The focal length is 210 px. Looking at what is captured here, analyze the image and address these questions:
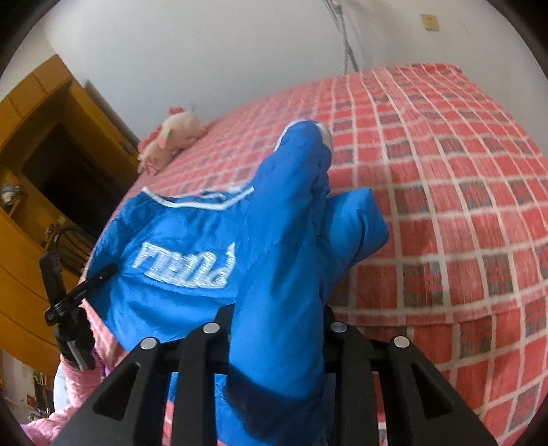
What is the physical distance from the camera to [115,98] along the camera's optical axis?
115.0 cm

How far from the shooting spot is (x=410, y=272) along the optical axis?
6.48 inches

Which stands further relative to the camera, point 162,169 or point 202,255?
point 162,169

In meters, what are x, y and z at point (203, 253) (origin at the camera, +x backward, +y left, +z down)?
(-0.249, 0.085, 0.022)

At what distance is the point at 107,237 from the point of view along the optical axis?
11.85 inches

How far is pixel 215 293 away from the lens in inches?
7.99

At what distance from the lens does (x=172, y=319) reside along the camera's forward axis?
0.645 ft

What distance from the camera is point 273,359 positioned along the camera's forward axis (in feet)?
0.199

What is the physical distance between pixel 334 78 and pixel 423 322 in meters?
0.725

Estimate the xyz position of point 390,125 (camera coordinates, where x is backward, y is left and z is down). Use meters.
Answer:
(-0.287, -0.203, -0.188)

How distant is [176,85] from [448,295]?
1616mm

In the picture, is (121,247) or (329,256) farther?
(121,247)

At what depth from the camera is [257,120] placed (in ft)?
1.797

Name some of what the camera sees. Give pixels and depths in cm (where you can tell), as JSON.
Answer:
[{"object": "pink sleeve", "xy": [83, 384]}, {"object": "red checked cover", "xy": [445, 205], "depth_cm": 17.5}, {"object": "jacket", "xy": [164, 302], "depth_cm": 21.2}, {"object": "wooden wardrobe", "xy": [34, 137]}]

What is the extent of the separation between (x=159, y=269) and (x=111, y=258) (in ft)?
0.469

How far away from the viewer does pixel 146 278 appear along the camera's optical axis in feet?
0.844

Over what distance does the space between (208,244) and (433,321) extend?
0.258m
